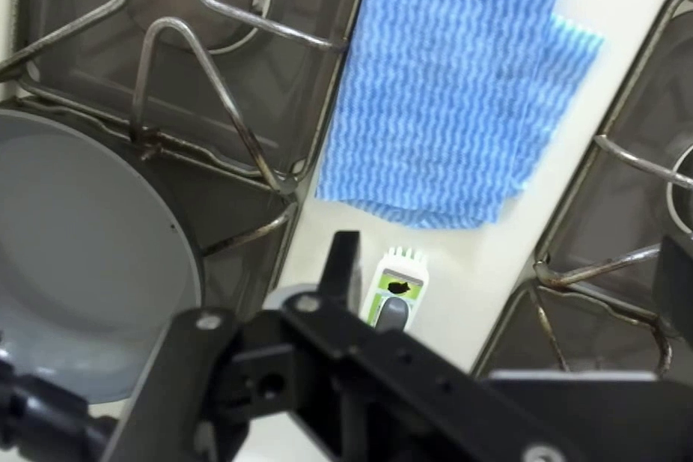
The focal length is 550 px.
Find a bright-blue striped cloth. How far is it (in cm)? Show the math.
Location: (464, 71)
Edge pixels: (347, 62), (559, 118)
Apparent span = sqrt((559 - 347)^2 + (118 - 62)^2) = 219 px
True span ≈ 14.1 cm
Depth = focal length * true span / apparent span = 550 * 14.1 / 219 = 35.4 cm
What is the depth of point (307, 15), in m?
0.360
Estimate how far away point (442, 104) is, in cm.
35.3
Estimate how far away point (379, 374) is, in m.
0.087
